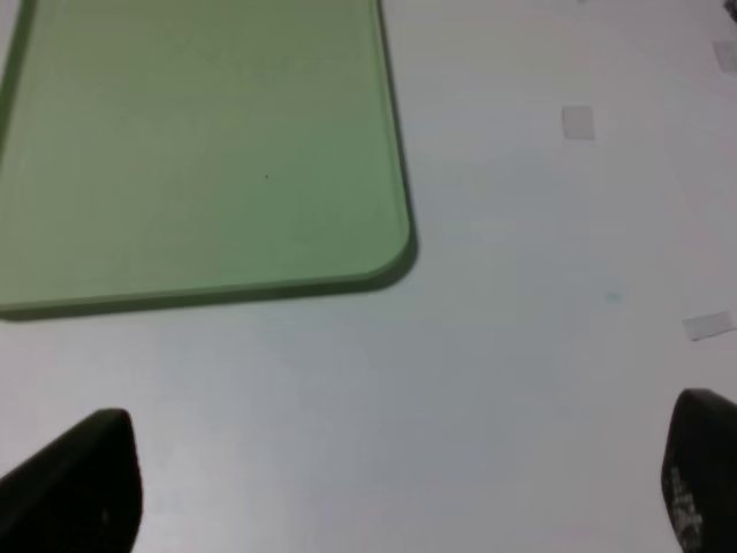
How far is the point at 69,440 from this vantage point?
3.67 inches

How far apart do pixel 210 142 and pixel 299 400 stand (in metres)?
0.19

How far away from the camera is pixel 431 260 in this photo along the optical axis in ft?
1.35

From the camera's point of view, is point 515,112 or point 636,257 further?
point 515,112

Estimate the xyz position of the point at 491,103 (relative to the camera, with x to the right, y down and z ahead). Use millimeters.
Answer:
(84, -116, 477)

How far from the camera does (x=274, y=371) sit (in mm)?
377

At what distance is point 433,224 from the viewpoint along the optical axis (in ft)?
1.40

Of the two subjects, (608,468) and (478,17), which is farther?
(478,17)

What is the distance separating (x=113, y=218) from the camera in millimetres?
428

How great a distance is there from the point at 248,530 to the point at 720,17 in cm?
47.9

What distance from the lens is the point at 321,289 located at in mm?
402

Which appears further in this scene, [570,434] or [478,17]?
[478,17]

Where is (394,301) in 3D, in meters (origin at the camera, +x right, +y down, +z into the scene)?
(0.016, 0.016, 0.399)

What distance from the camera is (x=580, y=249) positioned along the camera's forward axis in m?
0.41

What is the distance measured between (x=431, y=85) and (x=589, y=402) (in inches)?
9.52

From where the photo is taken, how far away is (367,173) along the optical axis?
444mm

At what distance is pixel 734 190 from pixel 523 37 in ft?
0.59

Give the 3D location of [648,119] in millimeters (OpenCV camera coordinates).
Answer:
(186, -102, 467)

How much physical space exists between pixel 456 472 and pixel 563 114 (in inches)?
10.02

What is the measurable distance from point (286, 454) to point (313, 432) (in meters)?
0.02

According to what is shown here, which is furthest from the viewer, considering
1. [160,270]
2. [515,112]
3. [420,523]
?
[515,112]

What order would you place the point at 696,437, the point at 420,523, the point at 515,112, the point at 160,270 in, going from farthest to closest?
the point at 515,112 → the point at 160,270 → the point at 420,523 → the point at 696,437

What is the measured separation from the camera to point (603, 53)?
19.70 inches
